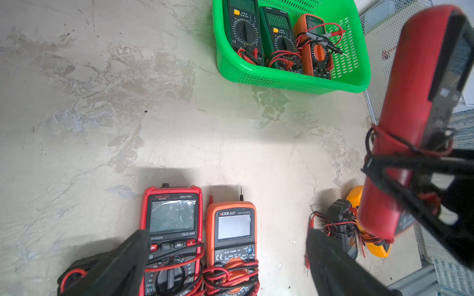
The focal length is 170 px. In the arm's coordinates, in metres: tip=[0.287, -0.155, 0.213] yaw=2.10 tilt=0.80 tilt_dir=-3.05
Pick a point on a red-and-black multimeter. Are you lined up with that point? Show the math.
Red-and-black multimeter: pixel (171, 206)
Where the gripper would land if lowered vertically: (185, 208)
Gap right in the image ≈ -0.018 m
Gap up in the image ≈ 0.003 m
Image right, in the arm's axes = (cos(yaw), sin(yaw)) = (cos(2.10), sin(2.10)) = (-0.505, 0.863)
Image up, in the arm's axes = (-sin(yaw), cos(yaw)) = (-0.863, -0.505)
Move = gap right × image right + gap up × image up = -0.018 × (-0.505, 0.863) + 0.003 × (-0.863, -0.505) = (0.007, -0.017) m
Goal = tip + move = (0.287, -0.155) + (0.007, -0.017) = (0.294, -0.172) m
Length of the move = √(0.007² + (-0.017)²) = 0.018 m
Lined up (within 0.02 m)? 0.018 < 0.02, so yes
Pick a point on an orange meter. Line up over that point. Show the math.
Orange meter: pixel (231, 275)
Where the gripper would land if lowered vertically: (185, 208)
Gap right in the image ≈ 0.067 m
Gap up in the image ≈ -0.087 m
Image right, in the arm's axes = (cos(yaw), sin(yaw)) = (cos(2.10), sin(2.10)) = (-0.505, 0.863)
Image up, in the arm's axes = (-sin(yaw), cos(yaw)) = (-0.863, -0.505)
Move = gap right × image right + gap up × image up = 0.067 × (-0.505, 0.863) + (-0.087) × (-0.863, -0.505) = (0.041, 0.102) m
Goal = tip + move = (0.287, -0.155) + (0.041, 0.102) = (0.328, -0.053) m
Length of the move = √(0.041² + 0.102²) = 0.110 m
Lined up already (within 0.02 m)? 0.110 ≥ 0.02, so no
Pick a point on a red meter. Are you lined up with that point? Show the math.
Red meter: pixel (404, 139)
Where the gripper would land if lowered vertically: (185, 208)
Gap right in the image ≈ 0.152 m
Gap up in the image ≈ 0.063 m
Image right, in the arm's axes = (cos(yaw), sin(yaw)) = (cos(2.10), sin(2.10)) = (-0.505, 0.863)
Image up, in the arm's axes = (-sin(yaw), cos(yaw)) = (-0.863, -0.505)
Move = gap right × image right + gap up × image up = 0.152 × (-0.505, 0.863) + 0.063 × (-0.863, -0.505) = (-0.131, 0.099) m
Goal = tip + move = (0.287, -0.155) + (-0.131, 0.099) = (0.156, -0.056) m
Length of the move = √((-0.131)² + 0.099²) = 0.164 m
Lined up (within 0.02 m)? 0.164 ≥ 0.02, so no
